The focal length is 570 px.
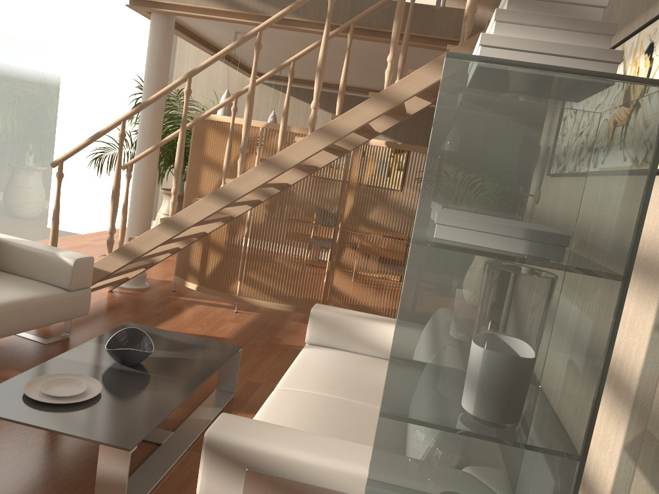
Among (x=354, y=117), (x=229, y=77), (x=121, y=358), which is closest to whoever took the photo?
(x=121, y=358)

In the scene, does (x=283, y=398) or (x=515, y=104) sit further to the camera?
(x=283, y=398)

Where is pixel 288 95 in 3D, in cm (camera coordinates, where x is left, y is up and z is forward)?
(32, 119, 450)

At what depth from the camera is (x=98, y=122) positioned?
722cm

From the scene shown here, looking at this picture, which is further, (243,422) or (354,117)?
(354,117)

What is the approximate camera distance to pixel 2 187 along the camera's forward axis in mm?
5771

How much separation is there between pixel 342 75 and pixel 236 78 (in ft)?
13.7

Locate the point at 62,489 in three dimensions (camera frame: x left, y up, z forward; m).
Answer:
(1.02, -0.93, 2.19)

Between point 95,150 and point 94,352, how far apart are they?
4784 millimetres

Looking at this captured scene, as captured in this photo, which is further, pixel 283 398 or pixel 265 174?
pixel 265 174

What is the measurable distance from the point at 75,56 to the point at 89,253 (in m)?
2.29

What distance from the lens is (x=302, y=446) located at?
165 cm

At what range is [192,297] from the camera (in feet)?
17.0

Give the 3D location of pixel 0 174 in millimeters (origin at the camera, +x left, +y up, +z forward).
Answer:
(3290, 724, 5704)

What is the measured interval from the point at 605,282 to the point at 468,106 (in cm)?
37

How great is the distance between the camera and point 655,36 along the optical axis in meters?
1.75

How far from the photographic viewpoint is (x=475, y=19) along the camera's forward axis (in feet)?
14.2

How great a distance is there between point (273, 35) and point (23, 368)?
3.63 meters

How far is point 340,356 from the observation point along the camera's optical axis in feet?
9.98

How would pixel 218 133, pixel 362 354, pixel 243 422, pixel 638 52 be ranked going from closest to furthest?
pixel 243 422
pixel 638 52
pixel 362 354
pixel 218 133

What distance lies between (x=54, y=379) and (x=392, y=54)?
8.28 feet

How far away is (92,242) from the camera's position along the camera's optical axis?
691 centimetres

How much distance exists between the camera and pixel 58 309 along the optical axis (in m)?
3.40
